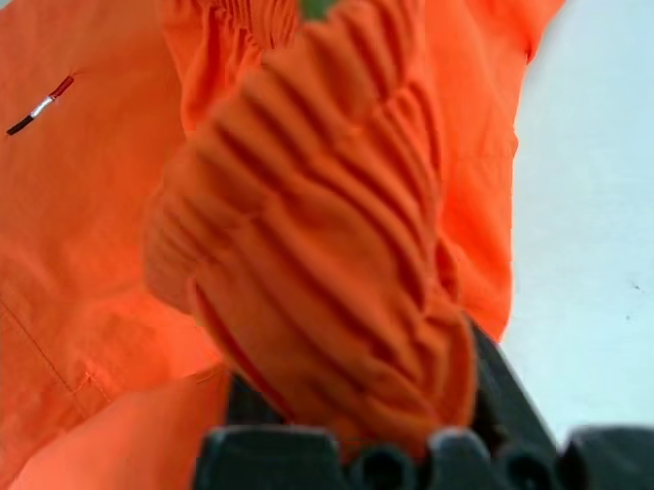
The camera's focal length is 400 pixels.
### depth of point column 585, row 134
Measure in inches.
8.7 inches

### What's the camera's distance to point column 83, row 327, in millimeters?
158 millimeters

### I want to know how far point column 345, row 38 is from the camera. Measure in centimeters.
9.3 centimeters

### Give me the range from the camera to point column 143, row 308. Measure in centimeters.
16.0 centimeters

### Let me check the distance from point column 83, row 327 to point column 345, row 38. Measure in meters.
0.144 meters

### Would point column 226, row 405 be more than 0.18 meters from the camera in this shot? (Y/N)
N

